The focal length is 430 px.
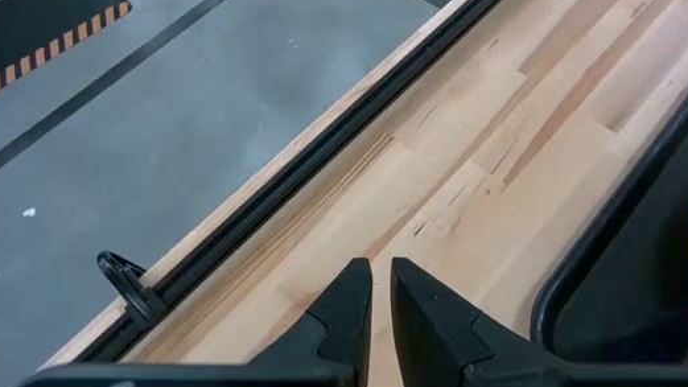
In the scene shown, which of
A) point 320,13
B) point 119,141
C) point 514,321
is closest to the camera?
point 514,321

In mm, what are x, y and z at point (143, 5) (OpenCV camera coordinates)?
(-851, -795, 1822)

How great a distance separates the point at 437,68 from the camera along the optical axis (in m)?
0.45

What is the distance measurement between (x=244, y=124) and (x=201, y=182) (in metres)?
0.26

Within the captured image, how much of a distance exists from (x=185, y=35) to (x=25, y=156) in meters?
0.74

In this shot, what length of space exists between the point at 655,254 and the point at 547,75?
200mm

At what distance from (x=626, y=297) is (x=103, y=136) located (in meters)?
1.65

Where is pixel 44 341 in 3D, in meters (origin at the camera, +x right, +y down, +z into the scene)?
(-0.878, 0.433, 1.231)

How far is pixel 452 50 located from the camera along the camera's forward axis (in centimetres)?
46.2

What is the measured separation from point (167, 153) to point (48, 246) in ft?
1.56

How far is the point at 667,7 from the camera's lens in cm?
46.7

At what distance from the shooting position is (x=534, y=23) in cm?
47.1

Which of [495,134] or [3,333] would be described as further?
[3,333]

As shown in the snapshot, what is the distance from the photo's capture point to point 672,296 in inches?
13.04

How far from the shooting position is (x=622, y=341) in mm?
320

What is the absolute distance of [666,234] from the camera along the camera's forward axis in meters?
0.35

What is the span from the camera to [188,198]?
139.5 cm

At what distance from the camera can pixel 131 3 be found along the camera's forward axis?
1.84m

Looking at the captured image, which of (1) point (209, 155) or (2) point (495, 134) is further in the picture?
(1) point (209, 155)

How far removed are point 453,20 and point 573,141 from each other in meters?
0.18

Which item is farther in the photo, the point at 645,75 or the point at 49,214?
the point at 49,214

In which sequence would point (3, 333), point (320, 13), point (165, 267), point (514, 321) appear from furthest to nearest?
point (320, 13)
point (3, 333)
point (165, 267)
point (514, 321)

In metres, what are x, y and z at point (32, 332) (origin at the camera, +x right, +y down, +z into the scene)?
(-0.924, 0.411, 1.246)
